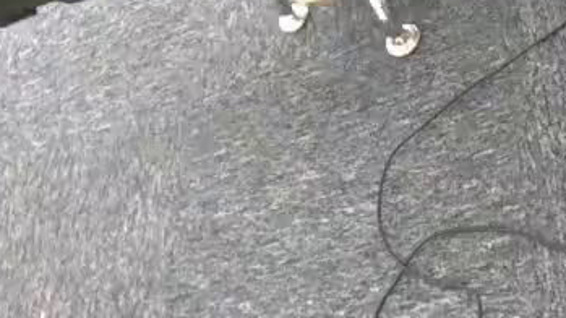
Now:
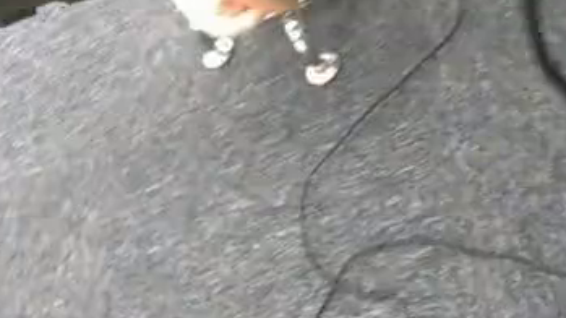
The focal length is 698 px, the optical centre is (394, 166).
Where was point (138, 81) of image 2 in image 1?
[211, 42]
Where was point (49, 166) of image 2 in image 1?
[119, 122]
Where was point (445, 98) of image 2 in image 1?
[532, 78]
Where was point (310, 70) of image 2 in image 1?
[391, 41]
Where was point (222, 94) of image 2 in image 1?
[296, 61]
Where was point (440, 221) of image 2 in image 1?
[520, 210]
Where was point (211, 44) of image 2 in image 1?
[288, 8]
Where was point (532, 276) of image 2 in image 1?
out of view
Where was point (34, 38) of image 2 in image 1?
out of view
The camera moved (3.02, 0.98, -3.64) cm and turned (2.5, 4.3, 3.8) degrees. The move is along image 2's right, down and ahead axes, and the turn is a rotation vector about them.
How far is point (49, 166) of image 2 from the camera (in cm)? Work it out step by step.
Match in image 1: (119, 122)
Lens distortion: small
Without the rotation = (119, 122) rotated by (-2.5, -4.3, -3.8) degrees = (56, 172)
Disparity in x = 56 - 49 = 7 px, too small to triangulate
Depth by eye ≈ 115.0 cm
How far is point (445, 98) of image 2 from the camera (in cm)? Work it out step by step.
Match in image 1: (532, 78)
Lens distortion: small
Without the rotation = (532, 78) rotated by (-2.5, -4.3, -3.8) degrees = (473, 103)
Disparity in x = 473 - 445 = 28 px
Pixels from centre = 473 - 394 = 79 px
Depth = (focal length * move right - pixels from centre * move ahead) / disparity = (698 * 3.02 - 79 * (-3.64)) / 28 = (2107.96 - (-287.56)) / 28 = 2395.52 / 28 = 85.6 cm
